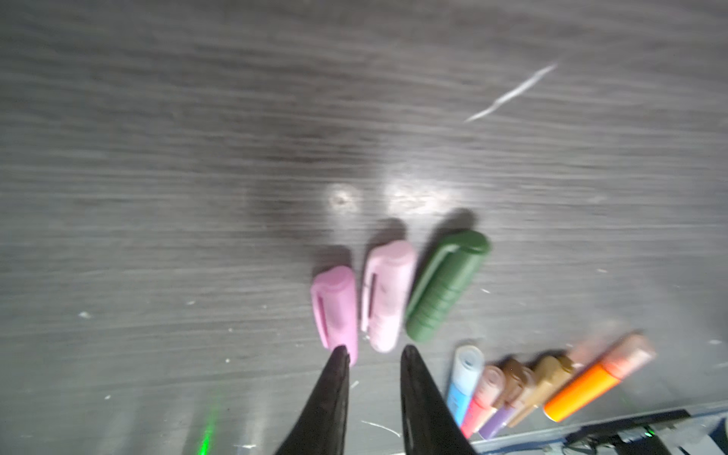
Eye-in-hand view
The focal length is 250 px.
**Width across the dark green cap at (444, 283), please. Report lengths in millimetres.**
I'd put it at 19 mm.

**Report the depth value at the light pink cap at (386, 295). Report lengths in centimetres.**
I'd say 9.5 cm.

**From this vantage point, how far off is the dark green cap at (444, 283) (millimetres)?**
Approximately 98 mm.

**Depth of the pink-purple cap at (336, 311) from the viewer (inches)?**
I'd say 3.9 in.

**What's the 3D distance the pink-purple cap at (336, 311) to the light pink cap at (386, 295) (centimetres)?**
About 2.0 cm apart.

